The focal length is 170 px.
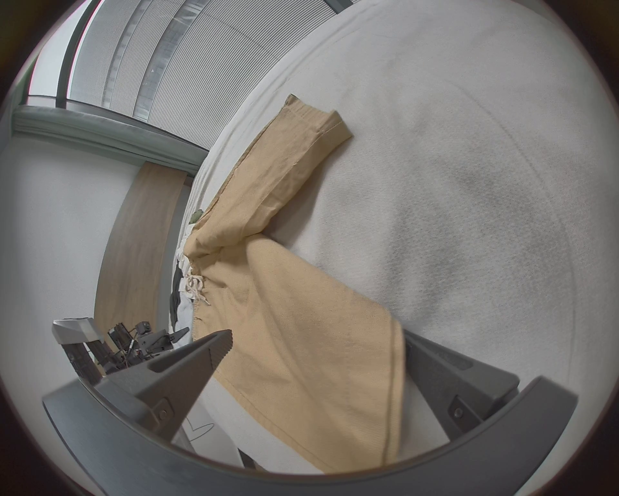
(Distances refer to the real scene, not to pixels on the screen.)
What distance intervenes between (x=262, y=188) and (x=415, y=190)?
0.424ft

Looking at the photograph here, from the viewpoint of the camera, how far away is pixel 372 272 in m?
0.096

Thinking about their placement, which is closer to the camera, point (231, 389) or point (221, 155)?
point (231, 389)

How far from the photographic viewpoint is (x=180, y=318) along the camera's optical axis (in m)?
0.450

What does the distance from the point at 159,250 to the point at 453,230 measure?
1289 mm

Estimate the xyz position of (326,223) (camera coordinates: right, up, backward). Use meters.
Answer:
(0.014, 0.020, -0.128)

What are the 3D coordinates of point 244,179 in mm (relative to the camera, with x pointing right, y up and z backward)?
(-113, 122, -268)

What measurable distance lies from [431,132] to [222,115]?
1.379 m

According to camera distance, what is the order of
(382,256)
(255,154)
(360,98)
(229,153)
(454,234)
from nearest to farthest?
(454,234)
(382,256)
(360,98)
(255,154)
(229,153)

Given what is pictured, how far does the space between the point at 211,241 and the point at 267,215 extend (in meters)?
0.120

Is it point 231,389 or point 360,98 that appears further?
point 231,389

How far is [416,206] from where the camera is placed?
0.272 ft

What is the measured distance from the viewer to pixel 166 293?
79.7 centimetres

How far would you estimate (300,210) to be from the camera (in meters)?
0.150

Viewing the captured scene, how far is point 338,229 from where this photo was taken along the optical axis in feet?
0.391

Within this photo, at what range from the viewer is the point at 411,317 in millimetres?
75

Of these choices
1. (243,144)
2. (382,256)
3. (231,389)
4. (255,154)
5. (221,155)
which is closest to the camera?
(382,256)

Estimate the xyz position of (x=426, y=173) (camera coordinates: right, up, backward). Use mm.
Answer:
(70, 45, -81)

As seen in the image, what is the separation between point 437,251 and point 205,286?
405mm

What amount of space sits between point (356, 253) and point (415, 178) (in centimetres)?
6.0

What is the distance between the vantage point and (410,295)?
78 mm

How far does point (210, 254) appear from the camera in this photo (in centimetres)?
28.2
